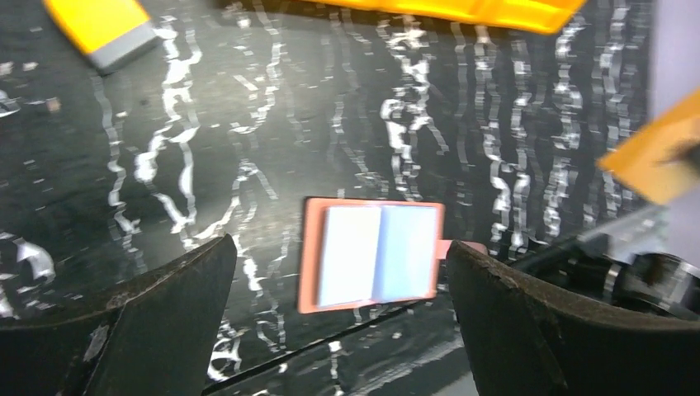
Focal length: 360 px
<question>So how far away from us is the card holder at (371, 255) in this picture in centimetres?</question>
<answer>34.1 centimetres</answer>
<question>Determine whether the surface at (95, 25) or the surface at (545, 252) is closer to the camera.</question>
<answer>The surface at (95, 25)</answer>
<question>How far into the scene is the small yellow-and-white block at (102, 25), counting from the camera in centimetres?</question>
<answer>21.2 centimetres</answer>
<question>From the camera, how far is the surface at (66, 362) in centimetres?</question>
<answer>6.0 centimetres</answer>
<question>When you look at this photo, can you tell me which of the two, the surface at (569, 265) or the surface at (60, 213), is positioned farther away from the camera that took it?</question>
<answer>The surface at (569, 265)</answer>
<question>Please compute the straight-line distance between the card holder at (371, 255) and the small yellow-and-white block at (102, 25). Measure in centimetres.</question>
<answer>26.7 centimetres</answer>
